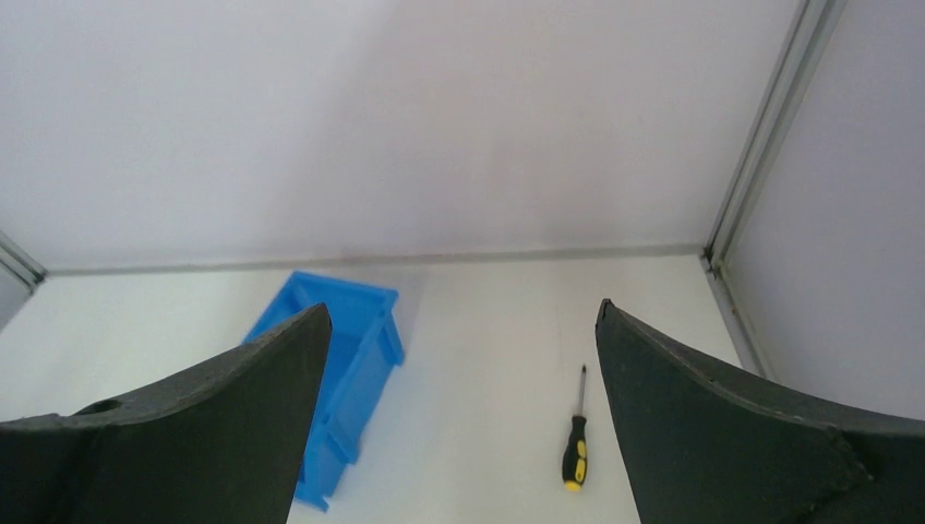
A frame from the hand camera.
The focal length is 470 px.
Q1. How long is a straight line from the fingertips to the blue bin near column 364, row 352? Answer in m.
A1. Roughly 0.395 m

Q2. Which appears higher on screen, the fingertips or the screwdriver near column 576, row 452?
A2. The fingertips

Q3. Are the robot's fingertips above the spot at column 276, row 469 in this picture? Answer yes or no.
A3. Yes

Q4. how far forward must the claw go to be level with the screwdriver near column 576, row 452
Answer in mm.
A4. Roughly 73 mm

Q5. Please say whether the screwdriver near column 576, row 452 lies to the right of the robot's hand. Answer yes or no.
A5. Yes

